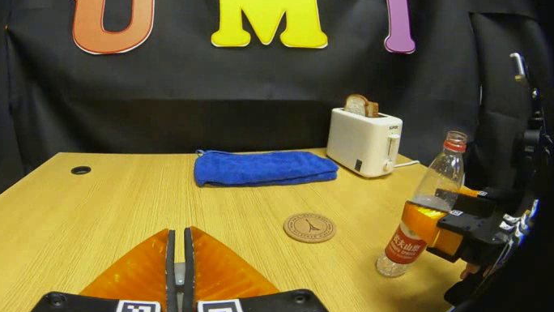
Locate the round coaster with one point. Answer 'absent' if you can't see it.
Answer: [308, 227]
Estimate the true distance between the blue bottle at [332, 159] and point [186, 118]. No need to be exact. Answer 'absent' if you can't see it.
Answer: absent
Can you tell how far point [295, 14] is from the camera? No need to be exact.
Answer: 64 cm
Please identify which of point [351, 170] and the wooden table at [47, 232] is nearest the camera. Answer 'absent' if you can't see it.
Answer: the wooden table at [47, 232]
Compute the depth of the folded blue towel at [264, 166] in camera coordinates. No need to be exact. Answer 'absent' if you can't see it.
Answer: 59 cm
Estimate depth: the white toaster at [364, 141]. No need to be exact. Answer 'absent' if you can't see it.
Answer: 60 cm
